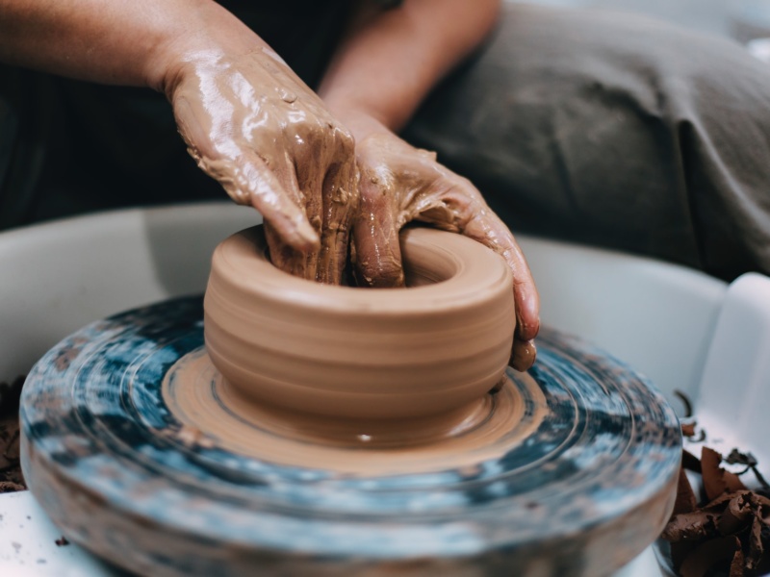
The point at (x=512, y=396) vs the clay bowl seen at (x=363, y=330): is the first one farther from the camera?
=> Yes
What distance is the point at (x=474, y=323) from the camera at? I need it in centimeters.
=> The camera is 59.7cm from the point at (x=474, y=323).
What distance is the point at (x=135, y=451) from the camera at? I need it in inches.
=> Looks like 22.7in.
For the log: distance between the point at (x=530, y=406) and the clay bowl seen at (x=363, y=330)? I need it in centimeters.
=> About 13.4cm.
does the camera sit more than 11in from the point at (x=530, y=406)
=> Yes
